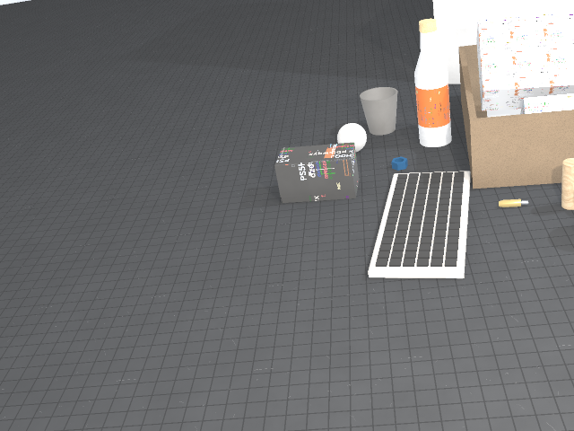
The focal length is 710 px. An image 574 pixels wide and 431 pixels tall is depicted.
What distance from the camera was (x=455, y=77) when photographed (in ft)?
5.268

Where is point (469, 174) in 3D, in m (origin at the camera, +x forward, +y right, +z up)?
(1.191, 0.307, 0.069)

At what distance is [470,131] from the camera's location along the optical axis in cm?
112.8

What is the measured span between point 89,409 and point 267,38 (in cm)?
160.8

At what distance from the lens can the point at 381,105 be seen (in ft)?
4.552

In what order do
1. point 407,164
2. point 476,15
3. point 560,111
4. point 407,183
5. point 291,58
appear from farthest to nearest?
point 291,58 > point 476,15 > point 407,164 > point 407,183 > point 560,111

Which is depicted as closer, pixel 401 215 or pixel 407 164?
pixel 401 215

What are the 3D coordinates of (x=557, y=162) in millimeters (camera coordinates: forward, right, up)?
(1126, 430, 85)

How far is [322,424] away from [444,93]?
2.396 feet

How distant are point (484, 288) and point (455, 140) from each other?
1.584 ft

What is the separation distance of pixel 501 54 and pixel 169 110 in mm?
866

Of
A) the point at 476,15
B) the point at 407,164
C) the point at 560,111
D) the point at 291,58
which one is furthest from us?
the point at 291,58

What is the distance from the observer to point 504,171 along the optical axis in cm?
114.9

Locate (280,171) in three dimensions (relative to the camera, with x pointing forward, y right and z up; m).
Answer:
(1.207, -0.011, 0.076)

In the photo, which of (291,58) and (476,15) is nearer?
(476,15)

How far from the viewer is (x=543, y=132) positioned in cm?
110.6

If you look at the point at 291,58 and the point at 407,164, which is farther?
the point at 291,58

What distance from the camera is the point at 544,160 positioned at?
1.128 m

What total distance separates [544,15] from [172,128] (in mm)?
845

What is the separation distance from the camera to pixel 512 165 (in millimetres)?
1141

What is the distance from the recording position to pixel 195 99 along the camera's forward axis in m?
1.822

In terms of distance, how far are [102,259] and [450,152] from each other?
2.132ft

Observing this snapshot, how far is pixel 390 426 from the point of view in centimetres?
75.1
